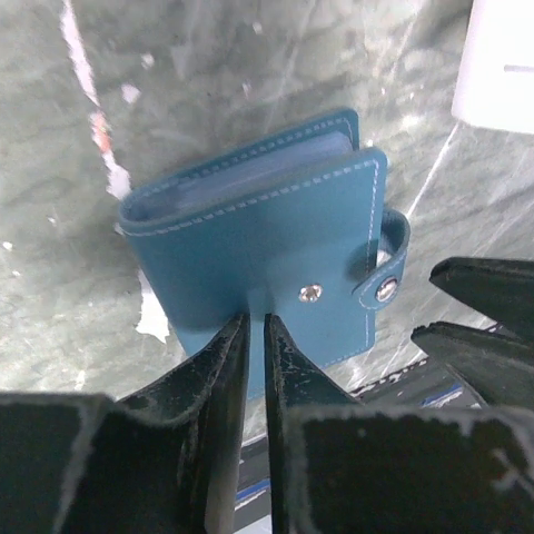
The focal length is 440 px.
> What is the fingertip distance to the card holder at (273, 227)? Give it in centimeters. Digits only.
4.1
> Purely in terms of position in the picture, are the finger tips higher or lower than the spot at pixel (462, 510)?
higher
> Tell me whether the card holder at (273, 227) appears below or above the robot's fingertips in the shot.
above
